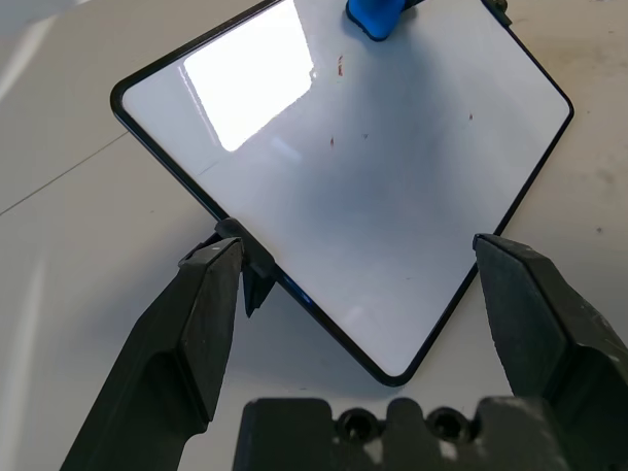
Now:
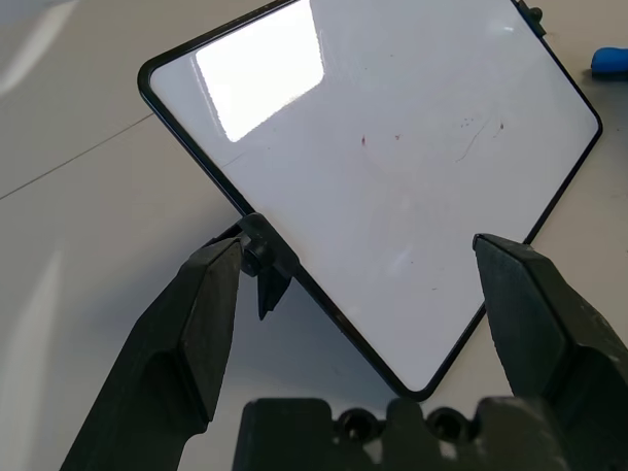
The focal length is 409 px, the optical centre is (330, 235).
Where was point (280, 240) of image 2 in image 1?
[255, 243]
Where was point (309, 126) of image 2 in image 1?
[278, 131]
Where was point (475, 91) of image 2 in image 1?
[442, 85]
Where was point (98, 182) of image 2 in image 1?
[89, 194]
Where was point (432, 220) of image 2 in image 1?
[404, 213]
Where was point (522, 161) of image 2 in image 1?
[492, 150]
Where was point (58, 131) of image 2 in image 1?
[46, 145]
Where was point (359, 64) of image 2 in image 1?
[325, 67]
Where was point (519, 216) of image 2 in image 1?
[491, 204]
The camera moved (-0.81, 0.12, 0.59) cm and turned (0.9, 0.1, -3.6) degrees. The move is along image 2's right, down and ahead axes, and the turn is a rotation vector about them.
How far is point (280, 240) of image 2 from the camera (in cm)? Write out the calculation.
Same point in image 1: (255, 243)
Lens distortion: small
Corrected for the turn = (255, 243) rotated by (-0.9, -0.1, 3.6) degrees = (254, 245)
Parallax in x = 254 - 280 = -26 px
Pixels from centre = 254 - 330 = -76 px
Depth = (focal length * move right - pixels from centre * move ahead) / parallax = (409 * (-0.81) - (-76) * 0.59) / (-26) = (-331.29 - (-44.84)) / (-26) = -286.45 / (-26) = 11.0 cm
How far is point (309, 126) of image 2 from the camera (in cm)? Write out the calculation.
Same point in image 1: (278, 131)
Lens distortion: small
Corrected for the turn = (278, 131) rotated by (-0.9, -0.1, 3.6) degrees = (284, 135)
Parallax in x = 284 - 309 = -25 px
Pixels from centre = 284 - 330 = -46 px
Depth = (focal length * move right - pixels from centre * move ahead) / parallax = (409 * (-0.81) - (-46) * 0.59) / (-25) = (-331.29 - (-27.14)) / (-25) = -304.15 / (-25) = 12.2 cm
